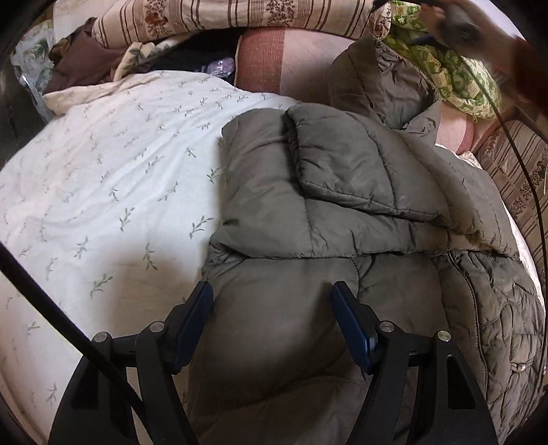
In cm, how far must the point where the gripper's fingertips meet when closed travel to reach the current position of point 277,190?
6.2

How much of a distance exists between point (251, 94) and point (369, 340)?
43.2 centimetres

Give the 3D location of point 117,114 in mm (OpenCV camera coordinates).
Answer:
(-294, -217, 273)

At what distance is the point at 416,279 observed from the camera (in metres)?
0.138

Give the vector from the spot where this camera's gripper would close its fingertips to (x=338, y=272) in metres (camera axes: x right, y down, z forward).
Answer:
(0.044, -0.006, 0.004)

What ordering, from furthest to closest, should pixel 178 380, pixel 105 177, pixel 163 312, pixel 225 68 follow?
pixel 225 68
pixel 105 177
pixel 163 312
pixel 178 380

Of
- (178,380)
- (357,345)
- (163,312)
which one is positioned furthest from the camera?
(163,312)

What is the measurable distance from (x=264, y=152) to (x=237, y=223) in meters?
0.069

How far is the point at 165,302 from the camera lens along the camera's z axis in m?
0.130

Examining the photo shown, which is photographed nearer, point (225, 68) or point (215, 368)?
point (215, 368)

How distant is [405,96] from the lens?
343 mm

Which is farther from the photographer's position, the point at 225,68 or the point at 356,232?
the point at 225,68

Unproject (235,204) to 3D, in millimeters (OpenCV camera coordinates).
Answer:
(-25, -16, 139)

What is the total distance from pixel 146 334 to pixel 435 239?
0.218 meters

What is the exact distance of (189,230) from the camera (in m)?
0.169

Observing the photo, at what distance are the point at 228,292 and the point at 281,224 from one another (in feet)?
0.168

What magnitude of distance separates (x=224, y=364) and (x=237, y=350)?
11 millimetres

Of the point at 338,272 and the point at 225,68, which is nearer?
the point at 338,272

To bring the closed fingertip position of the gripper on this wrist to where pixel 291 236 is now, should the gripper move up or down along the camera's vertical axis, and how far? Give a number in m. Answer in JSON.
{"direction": "up", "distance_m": 0.030}

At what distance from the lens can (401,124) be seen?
0.339 meters

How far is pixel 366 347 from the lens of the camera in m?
0.065

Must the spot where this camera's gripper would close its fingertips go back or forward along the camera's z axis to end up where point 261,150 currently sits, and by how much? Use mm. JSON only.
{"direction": "forward", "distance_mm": 34}

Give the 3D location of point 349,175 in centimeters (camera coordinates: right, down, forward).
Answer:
(5.5, -3.8, 13.9)

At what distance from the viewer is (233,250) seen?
0.137 metres

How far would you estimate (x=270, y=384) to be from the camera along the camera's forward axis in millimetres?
87

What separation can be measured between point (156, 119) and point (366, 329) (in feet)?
1.215

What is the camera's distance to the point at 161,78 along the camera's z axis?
33.9 centimetres
